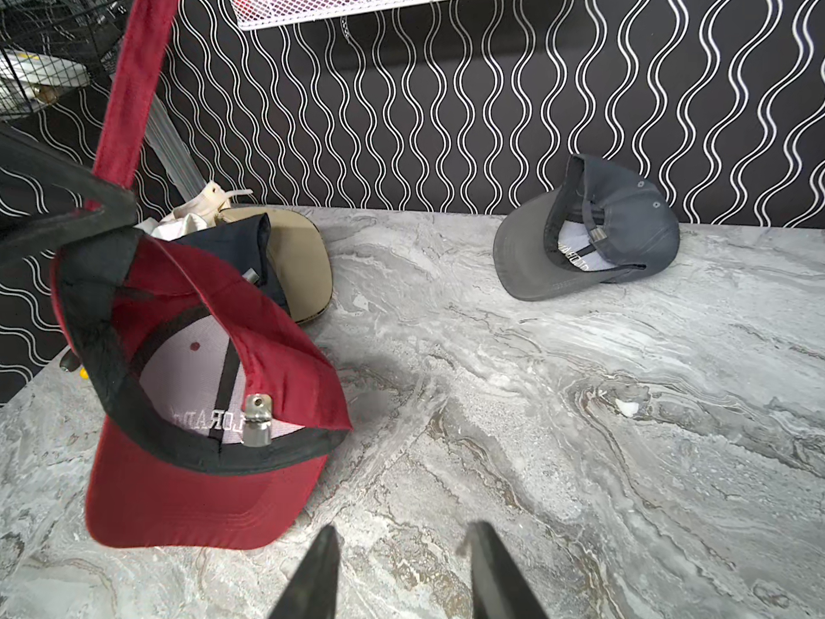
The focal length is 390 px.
Measured from the camera, the silver buckle is 11.8in away.
Laterally, the silver buckle lies away from the gripper tips by 4.6in to the left.
